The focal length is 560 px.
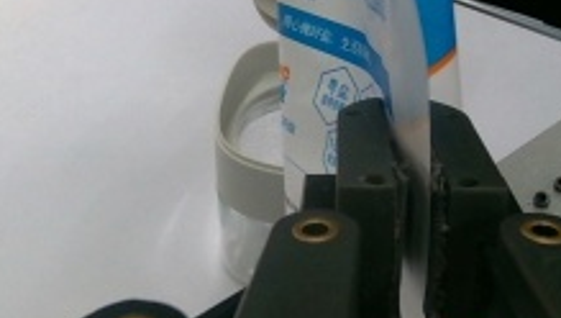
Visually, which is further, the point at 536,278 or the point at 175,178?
the point at 175,178

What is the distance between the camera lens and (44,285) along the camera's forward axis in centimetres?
29.0

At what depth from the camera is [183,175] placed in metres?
0.335

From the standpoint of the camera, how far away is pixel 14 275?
0.962 feet

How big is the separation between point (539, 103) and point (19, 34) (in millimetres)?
370

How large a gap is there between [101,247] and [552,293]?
27.5 cm

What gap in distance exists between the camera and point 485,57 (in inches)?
16.54

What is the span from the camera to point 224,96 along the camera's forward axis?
231 millimetres

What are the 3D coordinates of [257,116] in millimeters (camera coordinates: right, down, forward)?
(-10, -19, 259)

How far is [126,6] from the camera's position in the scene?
1.425 feet

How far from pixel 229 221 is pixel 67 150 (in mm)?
139

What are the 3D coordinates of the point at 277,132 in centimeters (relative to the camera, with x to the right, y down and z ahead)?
(0.0, -1.3, 26.7)

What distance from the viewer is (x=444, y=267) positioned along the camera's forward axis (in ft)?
0.274

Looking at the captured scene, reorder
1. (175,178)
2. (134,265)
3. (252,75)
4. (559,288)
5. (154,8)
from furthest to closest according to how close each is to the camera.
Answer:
(154,8) > (175,178) > (134,265) > (252,75) > (559,288)

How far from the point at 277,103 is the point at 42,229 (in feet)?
0.473

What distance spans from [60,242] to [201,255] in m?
0.072

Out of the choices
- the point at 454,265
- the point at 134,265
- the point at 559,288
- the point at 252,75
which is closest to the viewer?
the point at 559,288

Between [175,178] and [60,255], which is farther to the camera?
[175,178]

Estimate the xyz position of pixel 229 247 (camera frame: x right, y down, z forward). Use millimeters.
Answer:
(-24, 43, 277)

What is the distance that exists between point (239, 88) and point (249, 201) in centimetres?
5.2

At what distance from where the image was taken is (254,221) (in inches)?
9.43

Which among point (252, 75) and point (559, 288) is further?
point (252, 75)

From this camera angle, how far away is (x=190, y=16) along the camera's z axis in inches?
16.92
